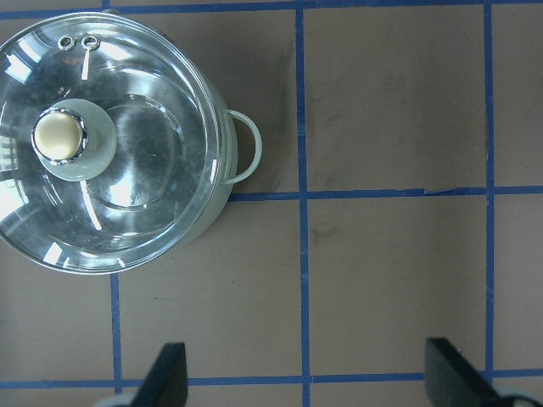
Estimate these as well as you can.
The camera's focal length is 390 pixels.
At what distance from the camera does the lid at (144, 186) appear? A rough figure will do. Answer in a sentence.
The camera sees the lid at (144, 186) at a depth of 397 millimeters.
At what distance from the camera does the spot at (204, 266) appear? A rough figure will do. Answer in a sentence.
The camera sees the spot at (204, 266) at a depth of 500 millimeters.
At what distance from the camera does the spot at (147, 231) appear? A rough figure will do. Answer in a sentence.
The camera sees the spot at (147, 231) at a depth of 387 millimeters.
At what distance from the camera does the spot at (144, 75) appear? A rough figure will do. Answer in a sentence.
The camera sees the spot at (144, 75) at a depth of 390 millimeters.
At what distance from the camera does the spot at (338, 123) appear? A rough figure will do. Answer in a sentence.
The camera sees the spot at (338, 123) at a depth of 492 millimeters.
